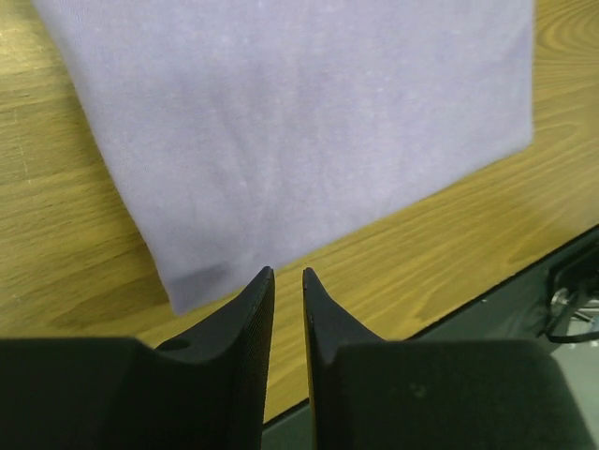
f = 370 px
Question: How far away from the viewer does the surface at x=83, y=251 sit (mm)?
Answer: 144 mm

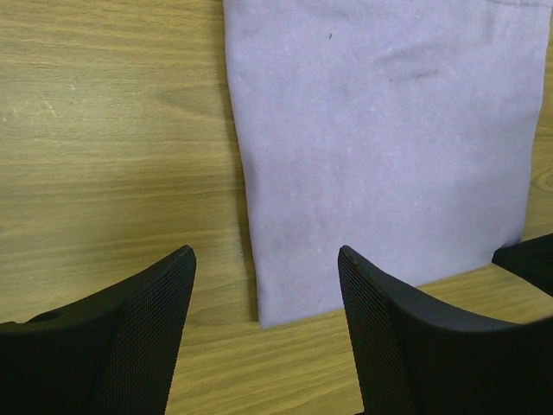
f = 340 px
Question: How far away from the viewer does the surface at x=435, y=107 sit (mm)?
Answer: 258 mm

